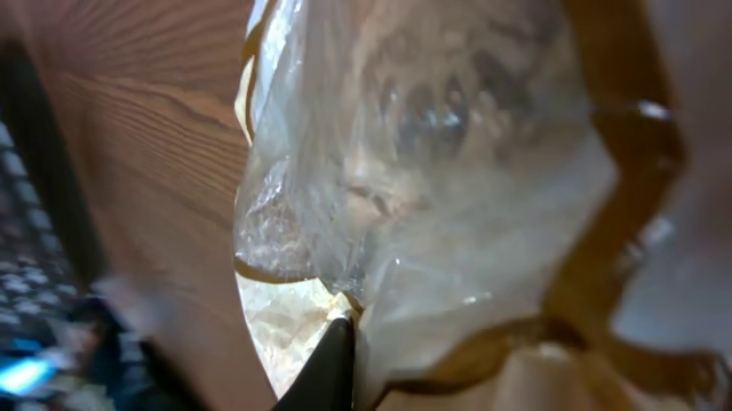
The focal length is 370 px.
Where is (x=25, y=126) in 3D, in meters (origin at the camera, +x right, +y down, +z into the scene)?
(-0.381, -0.088, 0.415)

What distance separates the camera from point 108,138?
0.319 meters

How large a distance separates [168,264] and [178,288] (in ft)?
0.081

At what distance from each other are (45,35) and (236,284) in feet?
1.012

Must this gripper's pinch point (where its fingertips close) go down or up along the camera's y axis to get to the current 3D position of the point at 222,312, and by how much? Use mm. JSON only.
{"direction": "down", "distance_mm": 47}

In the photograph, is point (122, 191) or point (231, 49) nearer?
point (231, 49)

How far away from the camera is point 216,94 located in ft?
0.582

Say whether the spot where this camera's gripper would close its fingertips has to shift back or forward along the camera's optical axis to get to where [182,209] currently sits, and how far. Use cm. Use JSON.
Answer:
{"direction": "forward", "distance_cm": 16.5}

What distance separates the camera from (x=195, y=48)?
6.94 inches

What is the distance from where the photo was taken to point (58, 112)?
0.408 m

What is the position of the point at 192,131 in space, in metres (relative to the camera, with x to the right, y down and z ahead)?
(-0.095, -0.040, 0.207)

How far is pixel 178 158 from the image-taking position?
0.766ft

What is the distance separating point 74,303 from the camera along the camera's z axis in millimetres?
515

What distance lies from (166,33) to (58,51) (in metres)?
0.223

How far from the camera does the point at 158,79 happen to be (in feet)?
0.703

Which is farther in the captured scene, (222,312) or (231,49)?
(222,312)

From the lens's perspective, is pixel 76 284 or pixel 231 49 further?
pixel 76 284

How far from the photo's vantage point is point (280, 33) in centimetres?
13.3

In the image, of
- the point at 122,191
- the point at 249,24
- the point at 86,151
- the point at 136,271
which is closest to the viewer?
the point at 249,24

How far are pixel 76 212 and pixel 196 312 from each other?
0.297 metres

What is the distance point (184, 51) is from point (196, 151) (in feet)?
0.179

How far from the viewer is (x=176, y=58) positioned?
0.628ft

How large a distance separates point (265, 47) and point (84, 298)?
1.850ft

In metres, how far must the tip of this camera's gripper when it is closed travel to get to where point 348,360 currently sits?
0.021

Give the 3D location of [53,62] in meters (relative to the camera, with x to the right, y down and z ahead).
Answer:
(-0.295, -0.135, 0.350)

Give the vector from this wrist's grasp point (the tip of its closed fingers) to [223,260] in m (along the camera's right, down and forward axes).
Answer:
(-0.090, 0.003, 0.147)

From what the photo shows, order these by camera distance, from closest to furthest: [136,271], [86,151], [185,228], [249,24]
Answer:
[249,24] → [185,228] → [86,151] → [136,271]
